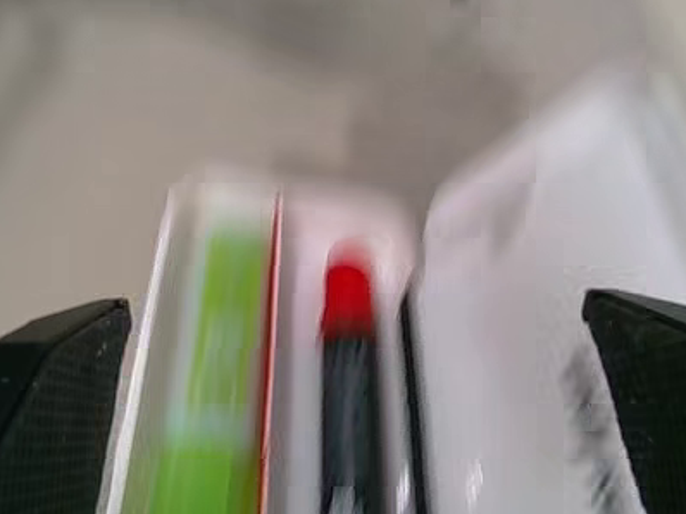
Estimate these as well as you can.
### At what distance from the camera does the spot at pixel column 185, row 364 appear?
Options: 190 mm | 93 mm
190 mm

### Roughly how far is the spot at pixel column 233, row 451 from the spot at pixel column 352, row 342 in the actual scene?
Options: 49 mm | 27 mm
49 mm

### Give me the range from the camera to the spot at pixel column 66, row 345.
Options: 311 mm | 76 mm | 153 mm | 37 mm
76 mm

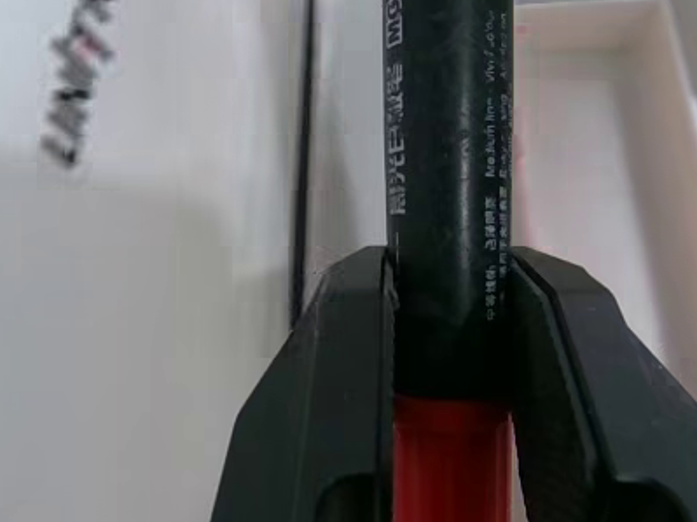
### At what distance from the camera does the spot at pixel column 421, row 442 appear?
Options: 22 mm | 11 mm | 45 mm | 90 mm
90 mm

### Roughly how far is the spot at pixel column 434, row 271 from the spot at pixel column 580, row 419 in the actual scene?
Options: 51 mm | 30 mm
30 mm

### Give me the range from the camera to the spot at pixel column 505, row 423.
Options: 176 mm | 24 mm | 46 mm | 90 mm
90 mm

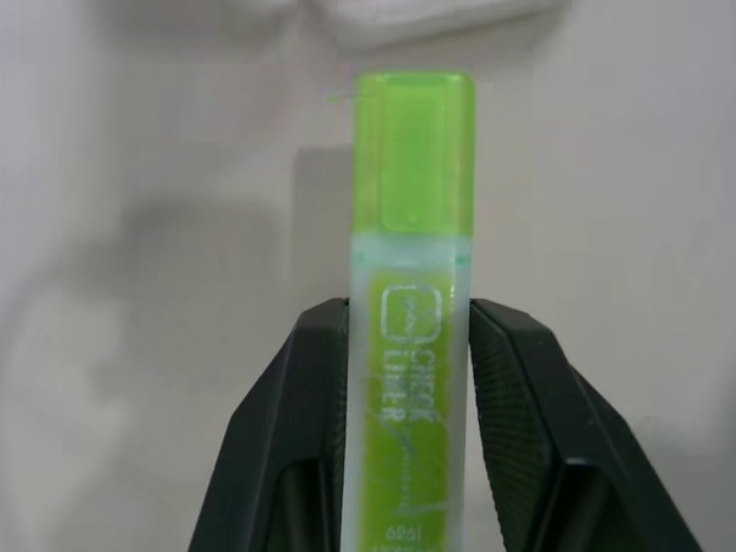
### At what distance from the camera does the spot at pixel column 290, row 191 appear?
Options: 77 mm | 143 mm | 267 mm | 41 mm
143 mm

### Roughly how far is the spot at pixel column 260, row 198 from the spot at pixel column 483, row 333 in the actual scene?
Options: 12 mm | 23 mm | 84 mm | 44 mm
84 mm

### Give me the range from the camera to the spot at pixel column 486, row 398.
Options: 173 mm | 85 mm | 353 mm
85 mm

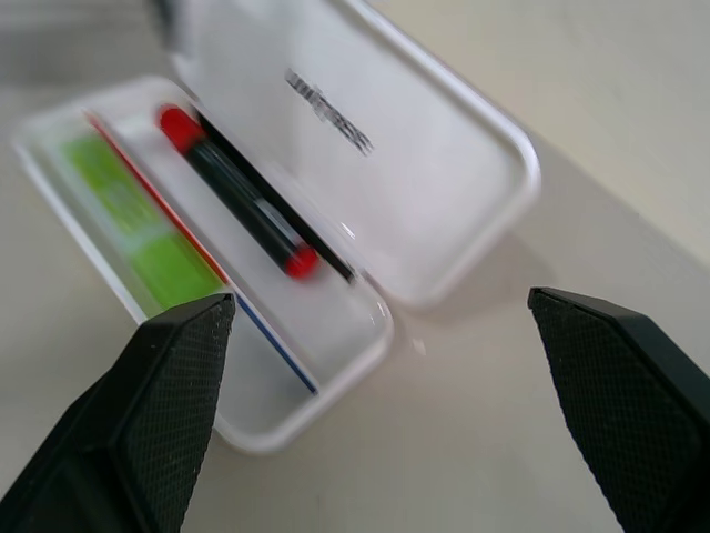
### At what distance from the camera does the spot at pixel column 386, row 60 appear?
Options: 82 mm | 174 mm
174 mm

### Roughly how far is the spot at pixel column 297, row 254 from the spot at pixel column 224, row 229 in the actual scene?
Options: 77 mm | 44 mm
44 mm

### Give me the range from the camera to the spot at pixel column 201, row 458.
Options: 118 mm | 80 mm
80 mm

